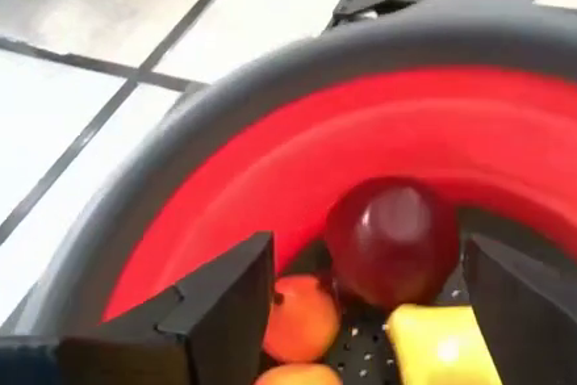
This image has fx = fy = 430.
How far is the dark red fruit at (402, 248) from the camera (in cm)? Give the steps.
Real size ≈ 4.6 cm
Edges: (336, 206), (448, 277)
Size in pixels = √((448 - 336)² + (277 - 206)²) = 133 px
Depth = focal length · real size / size in pixels = 430 · 4.6 / 133 = 14.9 cm
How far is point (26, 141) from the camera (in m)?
1.68
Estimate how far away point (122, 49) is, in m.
1.93
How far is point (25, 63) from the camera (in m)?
1.98
